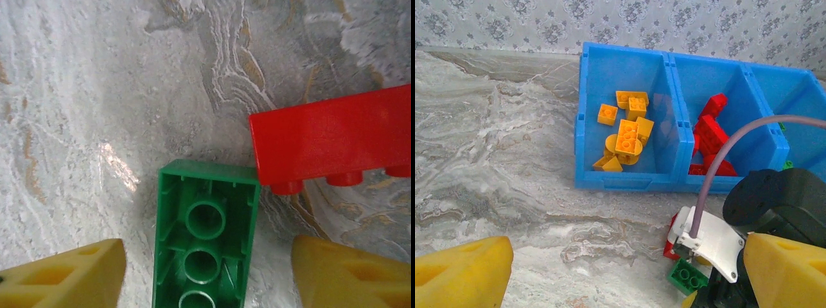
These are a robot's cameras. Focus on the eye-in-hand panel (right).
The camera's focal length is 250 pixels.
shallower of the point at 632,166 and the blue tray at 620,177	the blue tray at 620,177
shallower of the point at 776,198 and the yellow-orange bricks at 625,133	the point at 776,198
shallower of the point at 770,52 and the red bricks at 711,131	the red bricks at 711,131
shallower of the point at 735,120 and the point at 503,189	the point at 503,189
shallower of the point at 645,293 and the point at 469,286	the point at 469,286
